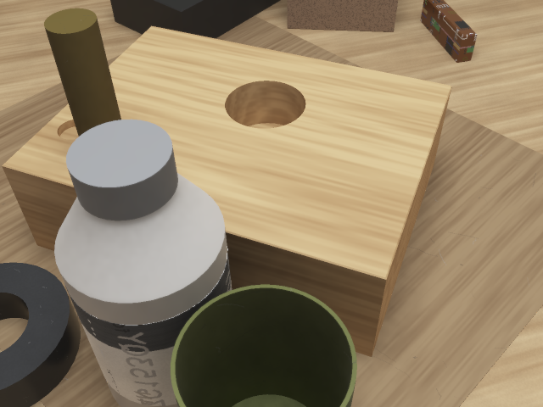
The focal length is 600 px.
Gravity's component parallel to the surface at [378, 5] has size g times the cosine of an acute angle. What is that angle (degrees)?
approximately 0 deg

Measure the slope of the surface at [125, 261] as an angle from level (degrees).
approximately 58 deg

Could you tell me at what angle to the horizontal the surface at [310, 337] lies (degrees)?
approximately 88 deg

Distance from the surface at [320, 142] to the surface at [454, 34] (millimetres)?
approximately 191mm

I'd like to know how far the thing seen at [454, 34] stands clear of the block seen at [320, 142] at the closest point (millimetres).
approximately 110mm

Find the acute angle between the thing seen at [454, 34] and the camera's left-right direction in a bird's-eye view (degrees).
approximately 76 deg

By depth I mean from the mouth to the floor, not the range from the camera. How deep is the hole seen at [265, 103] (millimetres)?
approximately 27mm

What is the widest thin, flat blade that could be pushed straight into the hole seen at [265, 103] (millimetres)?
approximately 39mm

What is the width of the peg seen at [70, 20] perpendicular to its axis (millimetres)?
approximately 19mm

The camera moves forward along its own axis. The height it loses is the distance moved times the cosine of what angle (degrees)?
approximately 45 deg

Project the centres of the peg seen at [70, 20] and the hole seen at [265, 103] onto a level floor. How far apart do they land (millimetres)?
approximately 78mm

